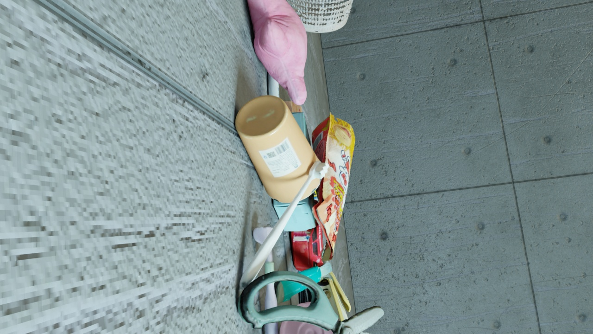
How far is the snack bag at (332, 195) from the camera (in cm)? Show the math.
Edges: (348, 123), (328, 259)
Actual size across the line of sight ≈ 20.8 cm
Size in pixels = √((348 - 328)² + (259 - 123)²) = 137 px
Focal length ≈ 430 px
Depth = focal length × actual size / size in pixels = 430 × 20.8 / 137 = 65.3 cm
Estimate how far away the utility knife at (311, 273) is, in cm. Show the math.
Edges: (276, 295), (331, 265)
Actual size across the line of sight ≈ 9.0 cm
Size in pixels = √((331 - 276)² + (295 - 265)²) = 63 px
Depth = focal length × actual size / size in pixels = 430 × 9.0 / 63 = 61.4 cm
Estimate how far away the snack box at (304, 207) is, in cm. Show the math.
Edges: (292, 112), (300, 230)
Actual size across the line of sight ≈ 18.1 cm
Size in pixels = √((300 - 292)² + (230 - 112)²) = 118 px
Depth = focal length × actual size / size in pixels = 430 × 18.1 / 118 = 66.0 cm
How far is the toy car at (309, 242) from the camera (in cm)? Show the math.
Edges: (315, 220), (315, 265)
Actual size across the line of sight ≈ 7.3 cm
Size in pixels = 265 - 220 = 45 px
Depth = focal length × actual size / size in pixels = 430 × 7.3 / 45 = 69.8 cm
